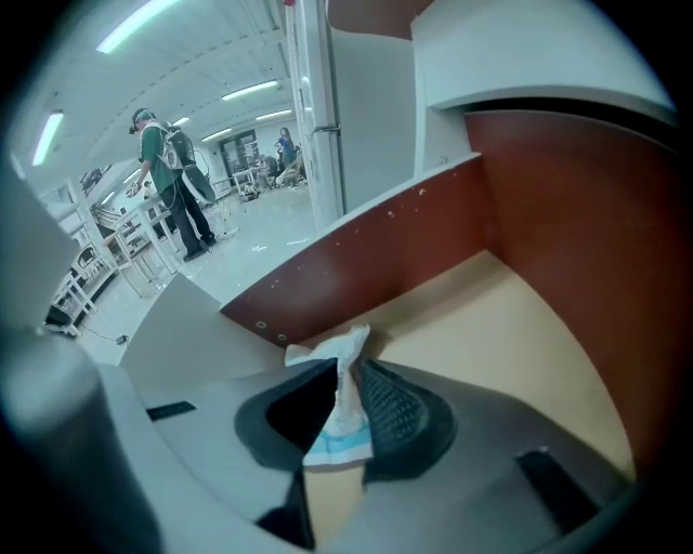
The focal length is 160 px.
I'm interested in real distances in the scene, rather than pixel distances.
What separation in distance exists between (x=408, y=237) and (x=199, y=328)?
0.652ft

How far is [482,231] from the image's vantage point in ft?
0.392

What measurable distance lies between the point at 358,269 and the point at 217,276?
147.1 cm

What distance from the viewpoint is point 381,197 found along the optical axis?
101 mm

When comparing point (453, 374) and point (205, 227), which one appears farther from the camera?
point (205, 227)

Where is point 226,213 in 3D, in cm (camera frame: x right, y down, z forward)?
(-233.3, -128.3, 257.9)

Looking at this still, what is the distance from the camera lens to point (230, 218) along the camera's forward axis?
2402 mm

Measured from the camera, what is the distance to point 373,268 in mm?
130

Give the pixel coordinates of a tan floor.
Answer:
(493, 326)

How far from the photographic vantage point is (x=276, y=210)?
2214mm

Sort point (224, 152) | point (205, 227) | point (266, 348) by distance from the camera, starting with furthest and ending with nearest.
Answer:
point (224, 152) > point (205, 227) > point (266, 348)

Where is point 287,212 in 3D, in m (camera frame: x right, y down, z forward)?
(-0.829, -0.922, 2.043)

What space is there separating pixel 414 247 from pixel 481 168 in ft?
0.261

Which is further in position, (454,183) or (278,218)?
(278,218)

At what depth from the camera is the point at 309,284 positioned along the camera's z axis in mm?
131

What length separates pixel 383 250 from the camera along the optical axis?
120mm

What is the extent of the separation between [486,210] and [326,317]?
0.176 m

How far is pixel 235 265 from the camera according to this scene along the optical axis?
1209 mm
